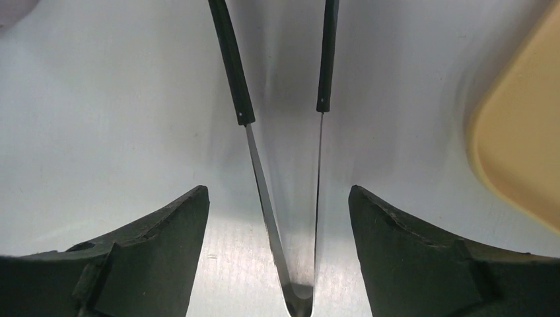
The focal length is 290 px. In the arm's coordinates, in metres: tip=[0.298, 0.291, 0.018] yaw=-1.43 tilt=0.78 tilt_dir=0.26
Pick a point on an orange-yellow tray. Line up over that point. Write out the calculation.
Orange-yellow tray: pixel (514, 127)
Going straight down, the gripper lands at: (282, 185)
Gap right in the picture ≈ 0.119 m
Gap up in the picture ≈ 0.034 m
Picture right, in the arm's axes = (cos(yaw), sin(yaw)) = (cos(-1.43), sin(-1.43)) = (0.140, -0.990)
Picture up, in the arm's axes = (-sin(yaw), cos(yaw)) = (0.990, 0.140)
Move = gap right · picture right + gap up · picture up = 0.119 · (0.140, -0.990) + 0.034 · (0.990, 0.140) = (0.050, -0.113) m
Goal = tip + move = (0.298, 0.291) + (0.050, -0.113) = (0.348, 0.178) m
Distance to move = √(0.050² + (-0.113)²) = 0.124 m
Already lined up (within 0.02 m)? 0.124 ≥ 0.02, so no
